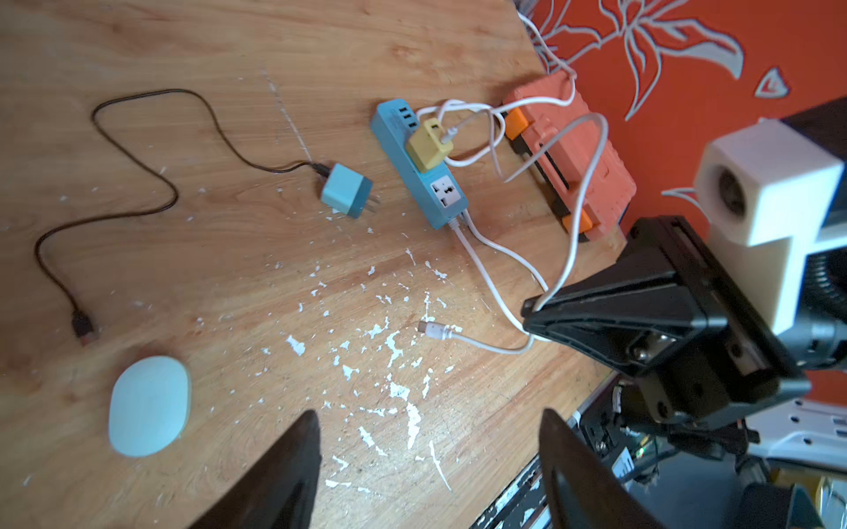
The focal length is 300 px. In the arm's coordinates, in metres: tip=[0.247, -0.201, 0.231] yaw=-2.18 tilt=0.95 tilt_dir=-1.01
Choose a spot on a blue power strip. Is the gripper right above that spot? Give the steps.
Blue power strip: pixel (436, 191)
Where the gripper would land: (314, 396)
Error right in the image ≈ 0.112 m
Error up in the image ≈ 0.219 m
Image right, in the arm's axes = (cos(yaw), sin(yaw)) = (cos(-2.18), sin(-2.18)) = (-0.572, -0.820)
Image up, in the arm's axes = (-sin(yaw), cos(yaw)) = (0.820, -0.572)
Move = error right * image right + error up * image up = 0.112 * (-0.572, -0.820) + 0.219 * (0.820, -0.572) = (0.116, -0.217) m
New position = tip + move = (0.247, -0.201) + (0.116, -0.217) = (0.363, -0.418) m
Distance to move = sqrt(0.116^2 + (-0.217)^2) = 0.246 m
Lined up (within 0.02 m)? 0.246 >= 0.02, so no
